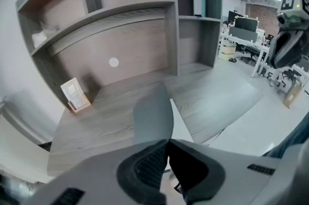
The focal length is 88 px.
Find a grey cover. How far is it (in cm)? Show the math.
Position in the image: (153, 115)
Endpoints: (132, 114), (172, 110)
Span in the image = sqrt((172 - 132)**2 + (114 - 110)**2) = 40 px
Actual span ~ 14.0 cm
Distance = focal length * actual span / span in the image = 88 * 14.0 / 40 = 30.8 cm
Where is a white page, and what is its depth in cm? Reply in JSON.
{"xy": [182, 127], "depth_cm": 24.6}
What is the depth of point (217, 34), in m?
0.382
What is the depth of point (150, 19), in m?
0.338
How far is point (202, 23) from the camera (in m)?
0.422
